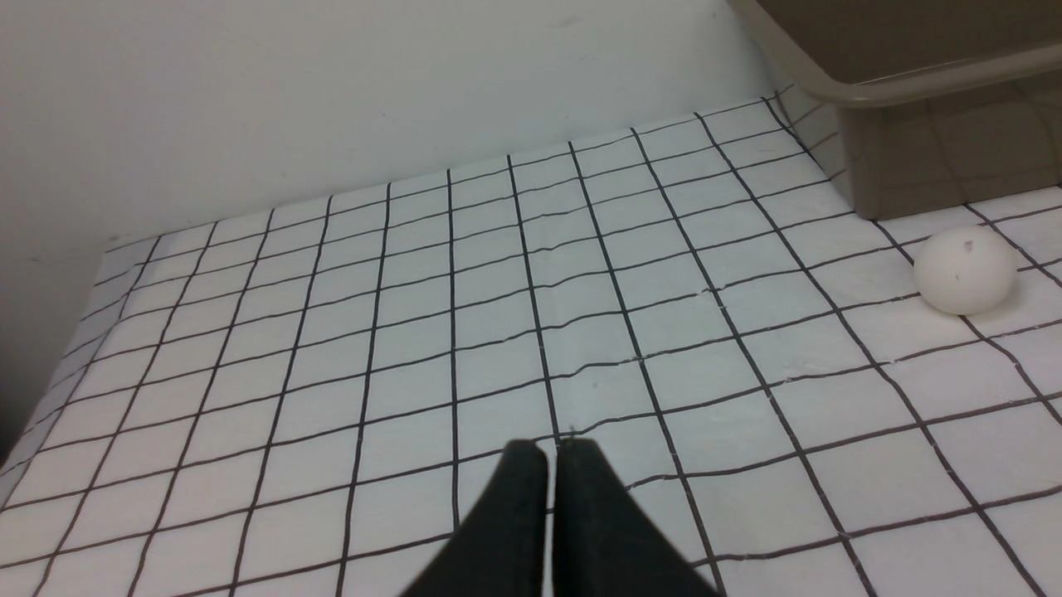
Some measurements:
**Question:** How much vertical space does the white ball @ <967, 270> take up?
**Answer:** It stands 3.9 centimetres high.

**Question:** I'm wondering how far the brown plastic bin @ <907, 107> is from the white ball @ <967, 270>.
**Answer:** 8.6 centimetres or so.

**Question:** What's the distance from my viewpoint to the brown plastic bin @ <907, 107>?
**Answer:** Estimated at 36.0 centimetres.

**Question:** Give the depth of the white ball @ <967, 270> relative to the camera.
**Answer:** Its depth is about 32.9 centimetres.

